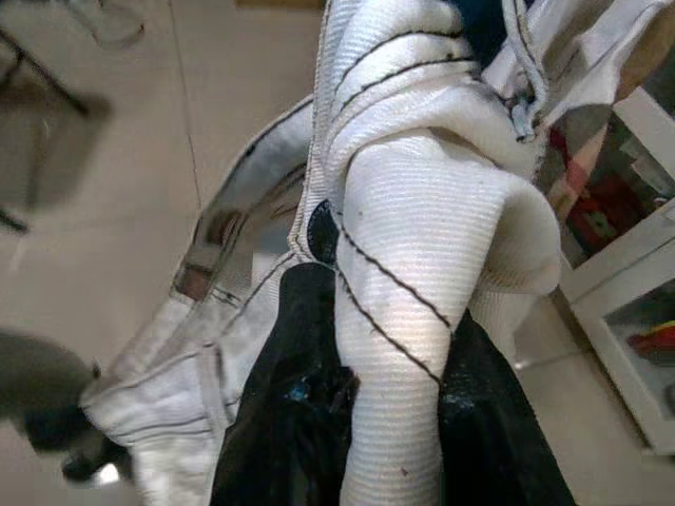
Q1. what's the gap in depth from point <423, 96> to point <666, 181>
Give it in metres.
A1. 0.749m.

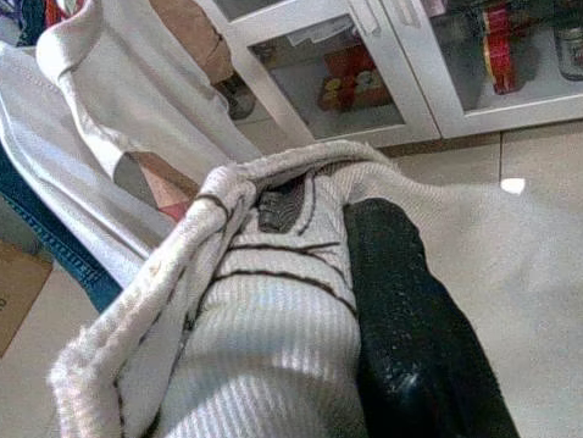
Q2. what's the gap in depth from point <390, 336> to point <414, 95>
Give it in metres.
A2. 0.888m.

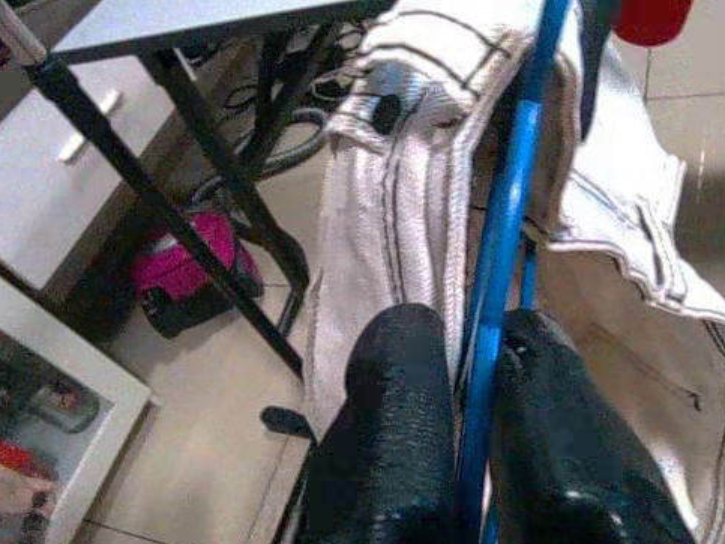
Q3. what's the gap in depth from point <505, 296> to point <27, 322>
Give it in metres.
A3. 0.853m.

